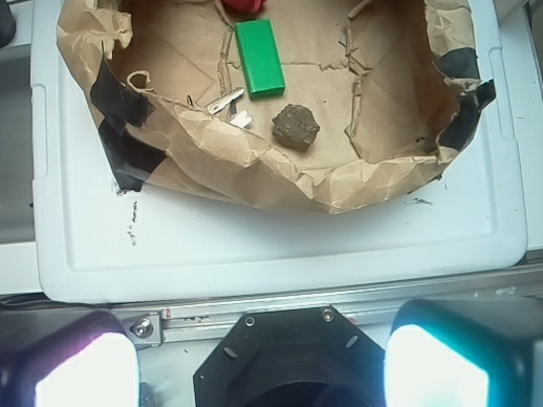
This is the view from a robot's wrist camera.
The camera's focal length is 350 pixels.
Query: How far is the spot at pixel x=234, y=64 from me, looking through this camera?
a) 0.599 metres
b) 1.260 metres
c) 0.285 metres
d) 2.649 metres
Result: c) 0.285 metres
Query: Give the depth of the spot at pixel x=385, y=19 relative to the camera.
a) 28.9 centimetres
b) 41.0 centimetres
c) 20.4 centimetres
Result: a) 28.9 centimetres
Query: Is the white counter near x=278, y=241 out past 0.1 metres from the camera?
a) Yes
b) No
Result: a) Yes
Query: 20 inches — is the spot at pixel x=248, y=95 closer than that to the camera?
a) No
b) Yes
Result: b) Yes
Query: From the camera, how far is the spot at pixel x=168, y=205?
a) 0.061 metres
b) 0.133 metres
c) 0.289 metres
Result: c) 0.289 metres
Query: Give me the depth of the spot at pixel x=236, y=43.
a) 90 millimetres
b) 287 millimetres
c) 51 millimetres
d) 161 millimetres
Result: b) 287 millimetres
